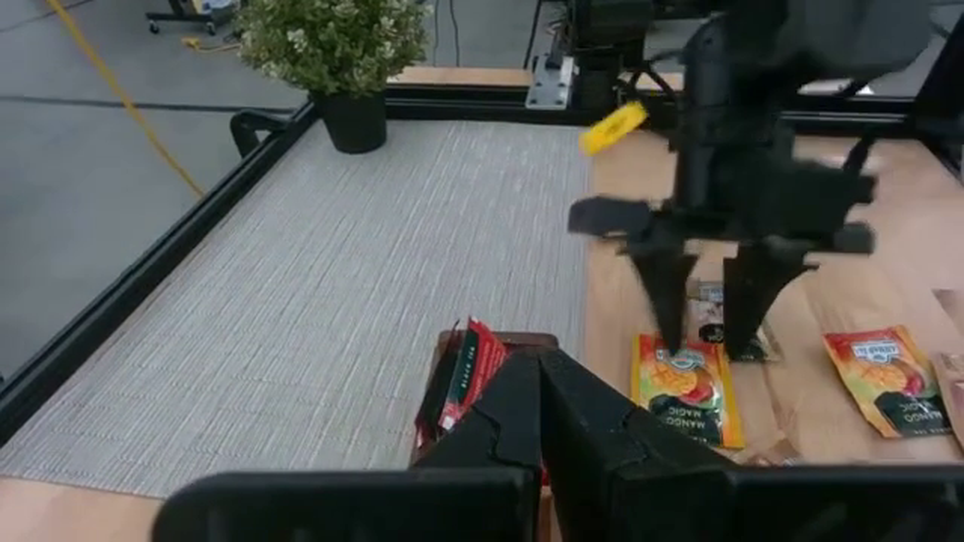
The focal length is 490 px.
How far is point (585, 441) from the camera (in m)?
0.07
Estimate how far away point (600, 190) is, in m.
0.49
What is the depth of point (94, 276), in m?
1.74
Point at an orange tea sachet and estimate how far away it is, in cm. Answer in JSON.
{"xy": [684, 381], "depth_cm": 32.0}
